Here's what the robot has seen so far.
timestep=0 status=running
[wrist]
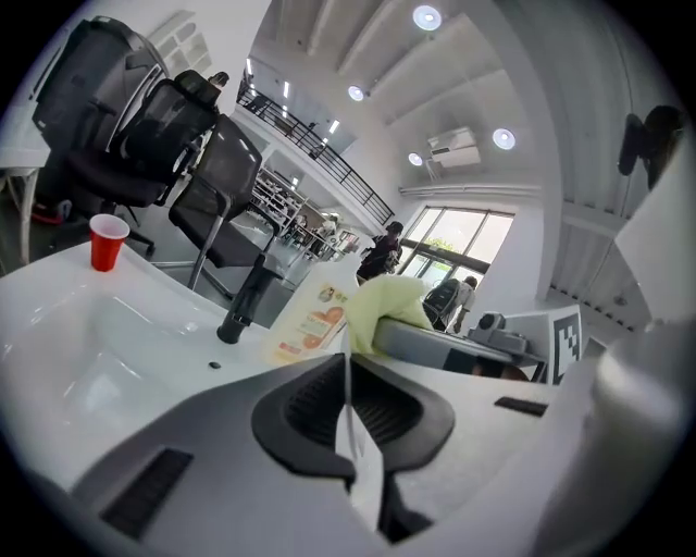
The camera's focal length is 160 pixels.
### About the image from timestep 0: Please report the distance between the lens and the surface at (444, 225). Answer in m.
4.67 m

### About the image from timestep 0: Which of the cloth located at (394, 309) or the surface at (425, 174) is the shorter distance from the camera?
the cloth located at (394, 309)

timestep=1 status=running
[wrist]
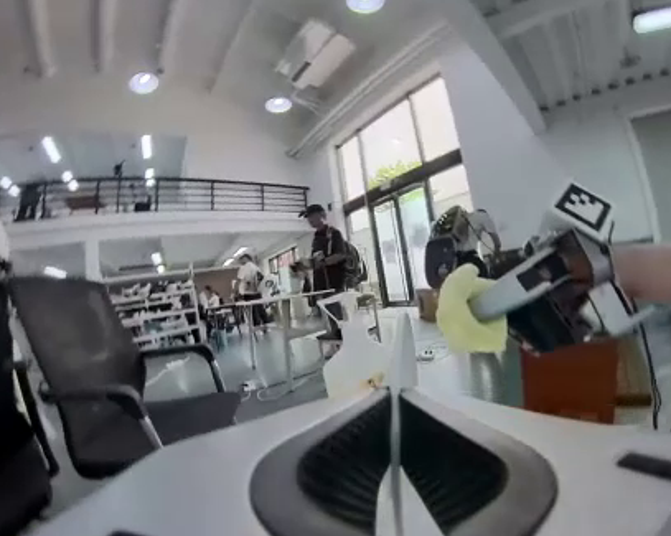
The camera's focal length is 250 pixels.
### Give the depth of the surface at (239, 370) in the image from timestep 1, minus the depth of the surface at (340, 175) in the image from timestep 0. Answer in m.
-2.62 m

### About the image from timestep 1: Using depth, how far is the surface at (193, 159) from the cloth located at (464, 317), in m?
6.44 m

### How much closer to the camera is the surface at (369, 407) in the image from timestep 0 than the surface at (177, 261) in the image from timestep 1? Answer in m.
5.19 m

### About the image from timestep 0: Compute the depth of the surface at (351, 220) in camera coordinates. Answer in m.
6.16 m

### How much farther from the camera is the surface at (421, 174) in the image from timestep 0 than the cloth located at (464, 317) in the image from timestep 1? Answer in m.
5.27 m

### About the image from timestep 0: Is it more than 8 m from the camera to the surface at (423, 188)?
no

